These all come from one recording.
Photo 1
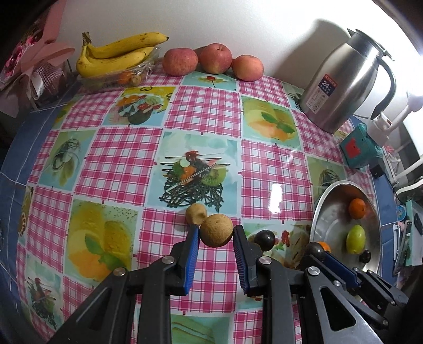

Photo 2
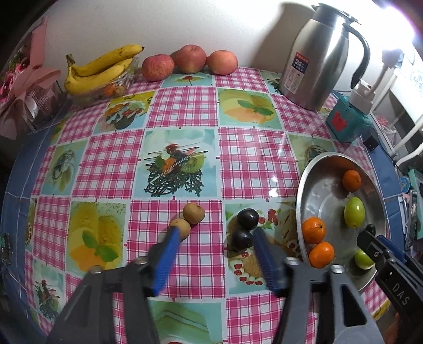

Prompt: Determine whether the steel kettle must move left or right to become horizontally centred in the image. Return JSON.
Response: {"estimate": "left"}

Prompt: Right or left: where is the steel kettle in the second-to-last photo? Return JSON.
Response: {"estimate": "right"}

